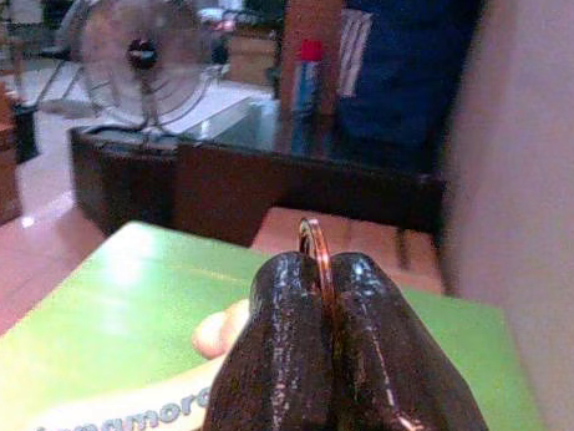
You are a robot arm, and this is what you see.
Which sits closer to the camera, the point at [430, 385] or the point at [410, 229], in this frame? Reply in plain English.
Looking at the point at [430, 385] and the point at [410, 229], what sits nearer the lens is the point at [430, 385].

So which is further, the point at [343, 19] or the point at [221, 166]? Reply in plain English.
Between the point at [221, 166] and the point at [343, 19], the one that lies farther from the camera is the point at [343, 19].

Given the point at [335, 300] and the point at [315, 56], return the one closer to the camera. Reply in plain English.
Out of the point at [335, 300] and the point at [315, 56], closest to the camera is the point at [335, 300].

What is the Euclidean distance between the point at [315, 56] and the point at [410, 229]? Reply in plain English.
distance from the point at [315, 56] to the point at [410, 229] is roughly 19 inches

What is the true 3D distance from the point at [335, 300] to the point at [221, 166]? Reply in plain English.
The distance separating the point at [335, 300] and the point at [221, 166] is roughly 35 inches.

